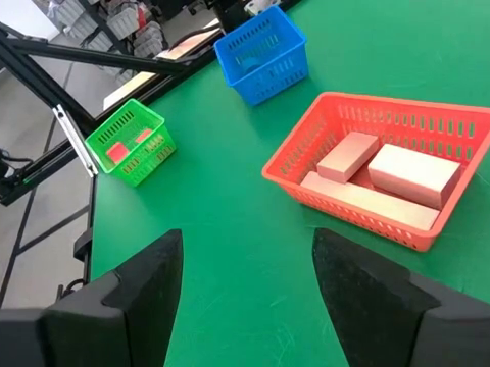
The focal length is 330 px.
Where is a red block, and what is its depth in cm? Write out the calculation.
Location: (357, 147)
Edges: (326, 178), (370, 135)
Apparent span = √((370 − 326)² + (178 − 135)²) = 62 px
Actual span ≈ 6.0 cm
Distance from the camera = focal length × actual span / apparent span = 330 × 6.0 / 62 = 31.9 cm
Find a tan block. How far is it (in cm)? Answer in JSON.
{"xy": [378, 203], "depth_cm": 27.6}
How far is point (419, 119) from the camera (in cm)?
26.7
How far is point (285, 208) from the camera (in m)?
0.346
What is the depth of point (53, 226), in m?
2.791
